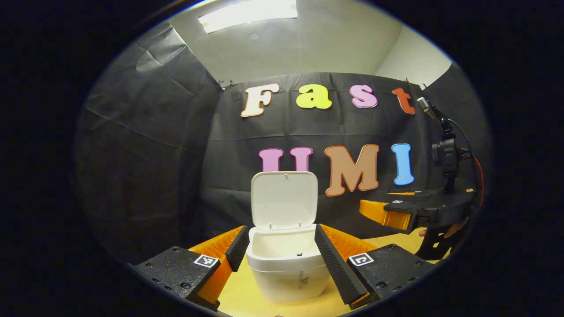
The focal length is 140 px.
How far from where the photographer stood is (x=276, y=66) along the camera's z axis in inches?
66.36

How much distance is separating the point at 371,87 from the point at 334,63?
4.340ft

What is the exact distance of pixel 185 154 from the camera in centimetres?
63.1

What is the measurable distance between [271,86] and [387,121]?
34.00 inches

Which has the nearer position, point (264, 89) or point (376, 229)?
point (376, 229)

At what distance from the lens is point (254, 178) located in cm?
37.4

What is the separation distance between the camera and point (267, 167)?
0.82 meters

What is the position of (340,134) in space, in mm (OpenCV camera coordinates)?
(339, -166, 742)

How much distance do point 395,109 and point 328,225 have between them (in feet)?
3.12

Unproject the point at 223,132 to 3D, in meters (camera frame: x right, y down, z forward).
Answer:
(-0.417, -0.218, 0.906)

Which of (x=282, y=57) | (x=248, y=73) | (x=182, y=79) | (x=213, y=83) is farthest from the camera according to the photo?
(x=248, y=73)

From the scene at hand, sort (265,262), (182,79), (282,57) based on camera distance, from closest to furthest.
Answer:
(265,262) → (182,79) → (282,57)

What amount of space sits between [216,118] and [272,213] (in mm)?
899

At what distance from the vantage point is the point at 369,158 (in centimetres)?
67.6

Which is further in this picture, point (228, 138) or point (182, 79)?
point (228, 138)

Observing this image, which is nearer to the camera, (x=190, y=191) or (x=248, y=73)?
(x=190, y=191)

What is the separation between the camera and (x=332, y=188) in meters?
0.72

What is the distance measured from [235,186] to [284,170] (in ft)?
1.10

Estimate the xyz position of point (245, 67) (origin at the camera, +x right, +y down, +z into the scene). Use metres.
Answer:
(-0.564, -1.626, 1.647)

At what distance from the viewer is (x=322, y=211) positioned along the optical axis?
0.73 metres

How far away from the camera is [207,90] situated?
762 mm

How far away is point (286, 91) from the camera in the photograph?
88.0 centimetres

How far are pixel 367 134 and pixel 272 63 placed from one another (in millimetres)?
1852
